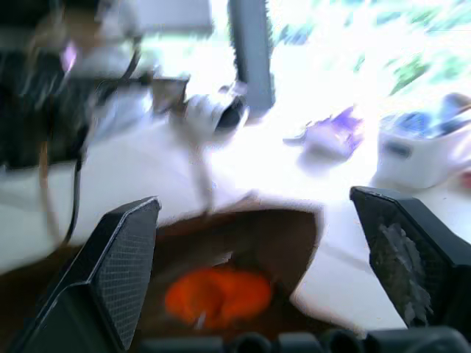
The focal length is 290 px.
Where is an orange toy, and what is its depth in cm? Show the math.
Pixel: (226, 296)
Edges: (165, 298), (270, 298)
Apparent size = 270 - 165 = 105 px
Real size ~ 9.8 cm
Distance = focal length * real size / apparent size = 290 * 9.8 / 105 = 27.1 cm
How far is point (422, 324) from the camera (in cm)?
6.7
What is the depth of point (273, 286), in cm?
26.3
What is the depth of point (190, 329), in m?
0.246
